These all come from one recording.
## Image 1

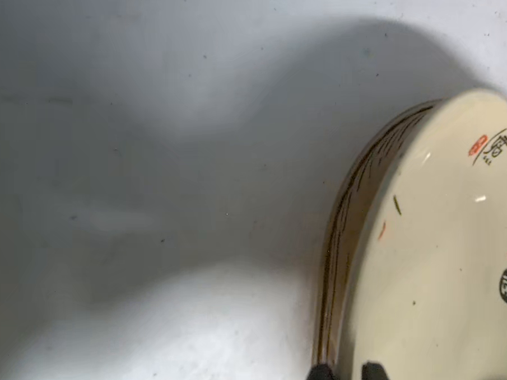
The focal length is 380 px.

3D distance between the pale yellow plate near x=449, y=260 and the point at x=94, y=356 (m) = 0.124
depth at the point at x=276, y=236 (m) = 0.135
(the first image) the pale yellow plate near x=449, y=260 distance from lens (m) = 0.140
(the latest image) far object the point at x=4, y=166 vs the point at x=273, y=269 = point at x=273, y=269
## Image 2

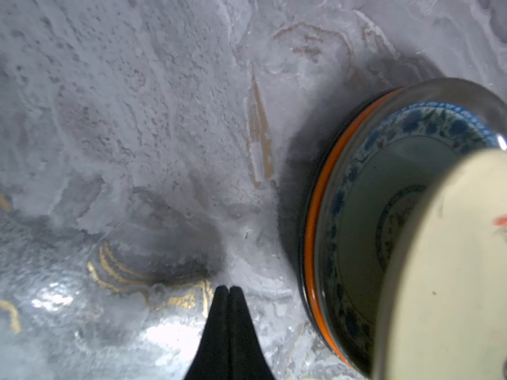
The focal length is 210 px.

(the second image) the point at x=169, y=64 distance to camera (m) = 0.089
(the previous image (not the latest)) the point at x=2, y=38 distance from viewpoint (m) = 0.108
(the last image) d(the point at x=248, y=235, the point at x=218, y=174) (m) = 0.034
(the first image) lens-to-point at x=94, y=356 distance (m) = 0.125
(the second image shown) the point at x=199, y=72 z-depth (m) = 0.094
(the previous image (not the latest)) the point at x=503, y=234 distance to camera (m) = 0.152
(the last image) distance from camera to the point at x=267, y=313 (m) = 0.122
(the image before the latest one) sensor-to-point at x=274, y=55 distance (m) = 0.123
